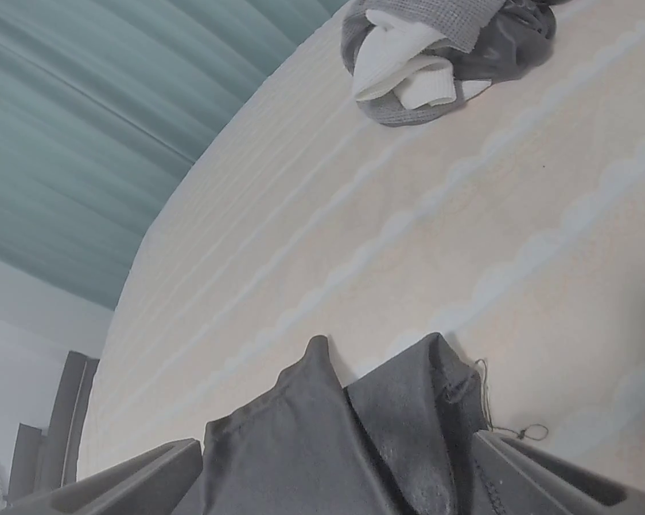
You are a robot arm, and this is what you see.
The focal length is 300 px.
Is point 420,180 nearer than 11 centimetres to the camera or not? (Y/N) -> N.
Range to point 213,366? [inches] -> 11.3 inches.
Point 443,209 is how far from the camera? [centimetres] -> 17.8 centimetres.
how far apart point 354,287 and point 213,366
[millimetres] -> 184 millimetres.
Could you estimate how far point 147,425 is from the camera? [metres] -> 0.359 metres.
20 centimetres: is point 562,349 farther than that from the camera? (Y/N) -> N.
